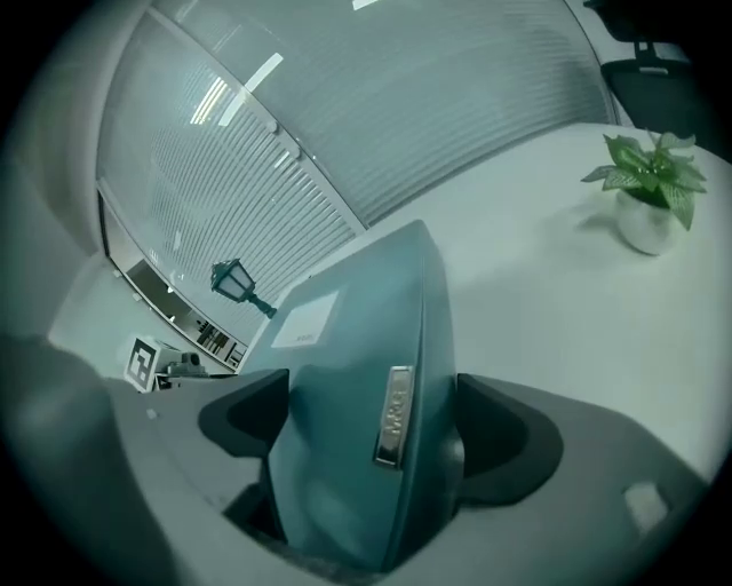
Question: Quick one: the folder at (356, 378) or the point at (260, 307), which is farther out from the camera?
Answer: the point at (260, 307)

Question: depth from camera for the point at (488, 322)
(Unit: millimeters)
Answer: about 121 mm

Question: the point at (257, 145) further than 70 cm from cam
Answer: no

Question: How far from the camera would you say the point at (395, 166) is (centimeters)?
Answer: about 38.0 cm

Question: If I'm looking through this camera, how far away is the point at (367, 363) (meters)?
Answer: about 0.075 m

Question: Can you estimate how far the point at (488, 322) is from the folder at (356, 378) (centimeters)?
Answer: about 11.4 cm

